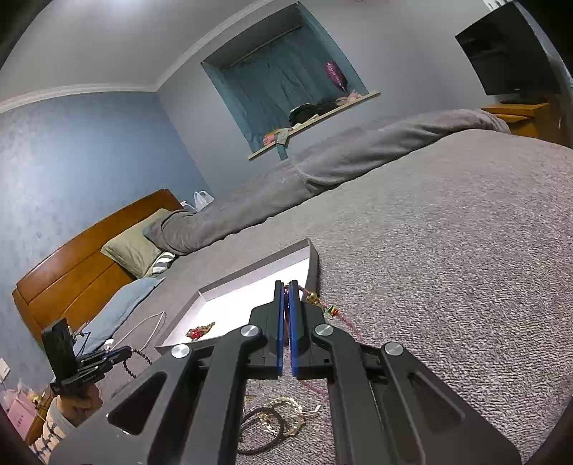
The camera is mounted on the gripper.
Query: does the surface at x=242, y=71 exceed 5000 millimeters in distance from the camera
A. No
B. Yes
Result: A
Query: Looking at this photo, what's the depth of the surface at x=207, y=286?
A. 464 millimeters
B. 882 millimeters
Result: A
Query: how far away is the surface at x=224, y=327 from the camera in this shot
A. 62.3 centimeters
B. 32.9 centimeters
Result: B
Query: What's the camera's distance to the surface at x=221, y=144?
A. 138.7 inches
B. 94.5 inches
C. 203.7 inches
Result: B
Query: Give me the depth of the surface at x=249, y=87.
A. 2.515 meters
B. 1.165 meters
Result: A
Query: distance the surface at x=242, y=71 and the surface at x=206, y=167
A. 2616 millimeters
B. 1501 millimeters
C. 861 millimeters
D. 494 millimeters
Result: B
